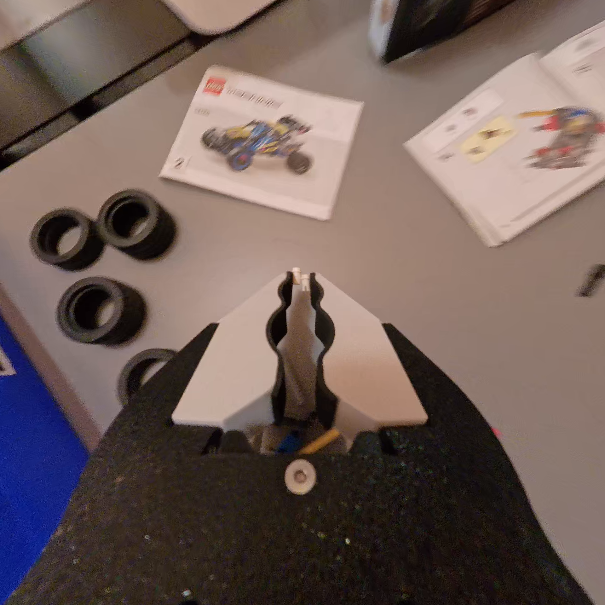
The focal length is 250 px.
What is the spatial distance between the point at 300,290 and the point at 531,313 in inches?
6.15

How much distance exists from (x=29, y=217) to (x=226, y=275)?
0.162 metres

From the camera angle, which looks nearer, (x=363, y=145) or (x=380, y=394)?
(x=380, y=394)

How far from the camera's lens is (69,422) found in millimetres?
166

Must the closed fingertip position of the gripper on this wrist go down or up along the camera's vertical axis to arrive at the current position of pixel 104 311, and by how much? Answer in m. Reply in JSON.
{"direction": "down", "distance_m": 0.021}

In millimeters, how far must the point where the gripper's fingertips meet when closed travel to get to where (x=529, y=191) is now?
168

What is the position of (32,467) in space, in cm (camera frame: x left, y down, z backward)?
(13.7, 8.4, -12.8)

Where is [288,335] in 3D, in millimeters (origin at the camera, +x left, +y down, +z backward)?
(10, 22, -173)

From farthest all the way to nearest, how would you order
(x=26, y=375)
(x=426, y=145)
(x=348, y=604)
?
1. (x=426, y=145)
2. (x=26, y=375)
3. (x=348, y=604)

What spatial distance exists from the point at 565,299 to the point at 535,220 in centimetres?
5.7

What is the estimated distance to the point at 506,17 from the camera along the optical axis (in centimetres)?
21.6

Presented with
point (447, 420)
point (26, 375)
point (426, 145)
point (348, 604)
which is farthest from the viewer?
point (426, 145)

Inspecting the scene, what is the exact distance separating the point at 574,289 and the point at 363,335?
0.602 ft

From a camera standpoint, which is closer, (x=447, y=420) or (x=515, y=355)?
(x=447, y=420)

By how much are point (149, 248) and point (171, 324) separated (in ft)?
0.179

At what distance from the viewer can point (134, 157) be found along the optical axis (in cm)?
20.3

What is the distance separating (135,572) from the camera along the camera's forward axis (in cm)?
3.9

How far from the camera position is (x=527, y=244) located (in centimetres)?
18.0

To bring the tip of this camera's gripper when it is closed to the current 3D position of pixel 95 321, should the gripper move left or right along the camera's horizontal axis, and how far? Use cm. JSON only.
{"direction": "left", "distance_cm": 14.4}

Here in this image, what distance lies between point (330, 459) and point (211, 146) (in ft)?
0.736

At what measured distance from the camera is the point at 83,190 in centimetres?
19.8

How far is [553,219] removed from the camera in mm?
182

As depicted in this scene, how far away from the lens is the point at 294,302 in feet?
0.583

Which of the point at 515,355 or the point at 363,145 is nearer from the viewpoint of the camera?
the point at 515,355

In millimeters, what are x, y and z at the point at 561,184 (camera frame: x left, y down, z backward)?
(-172, -79, -169)

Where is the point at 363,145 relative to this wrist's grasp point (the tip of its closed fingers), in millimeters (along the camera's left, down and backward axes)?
(-48, -108, -46)

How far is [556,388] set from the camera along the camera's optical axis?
161 millimetres
